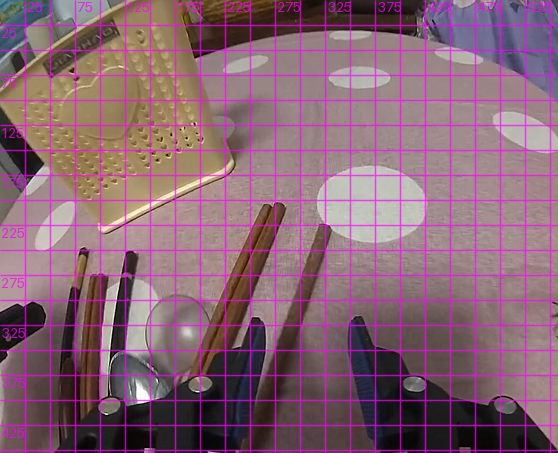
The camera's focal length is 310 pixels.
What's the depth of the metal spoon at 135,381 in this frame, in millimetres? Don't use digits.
One hundred thirty-one millimetres.
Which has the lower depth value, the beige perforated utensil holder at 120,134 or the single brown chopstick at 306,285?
The single brown chopstick.
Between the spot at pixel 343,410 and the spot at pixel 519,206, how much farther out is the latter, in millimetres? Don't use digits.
Forty-four millimetres.
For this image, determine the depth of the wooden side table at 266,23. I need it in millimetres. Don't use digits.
Six hundred twenty-three millimetres.
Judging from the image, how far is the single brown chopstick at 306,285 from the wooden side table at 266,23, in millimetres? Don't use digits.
Six hundred ninety-four millimetres.
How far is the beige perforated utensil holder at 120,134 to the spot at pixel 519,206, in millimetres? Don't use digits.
Two hundred seventy-eight millimetres.
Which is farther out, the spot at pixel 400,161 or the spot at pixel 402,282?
The spot at pixel 400,161.
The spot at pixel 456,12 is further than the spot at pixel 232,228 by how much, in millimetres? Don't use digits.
Two hundred sixty-four millimetres.
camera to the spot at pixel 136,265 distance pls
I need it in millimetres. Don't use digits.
Two hundred five millimetres.
